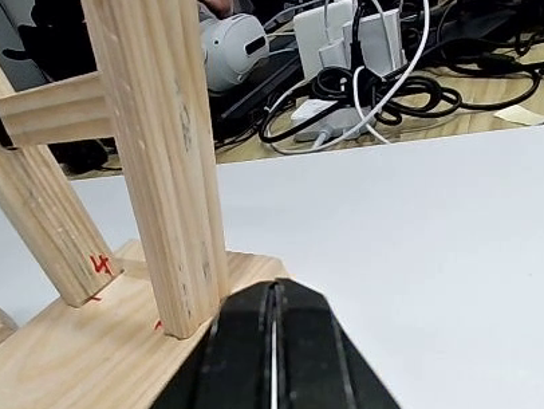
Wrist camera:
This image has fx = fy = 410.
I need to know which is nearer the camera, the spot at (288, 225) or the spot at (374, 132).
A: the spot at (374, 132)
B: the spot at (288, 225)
B
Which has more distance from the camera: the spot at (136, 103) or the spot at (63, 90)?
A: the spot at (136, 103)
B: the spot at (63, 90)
B
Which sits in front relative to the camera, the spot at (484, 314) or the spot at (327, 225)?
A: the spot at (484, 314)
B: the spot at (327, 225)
A
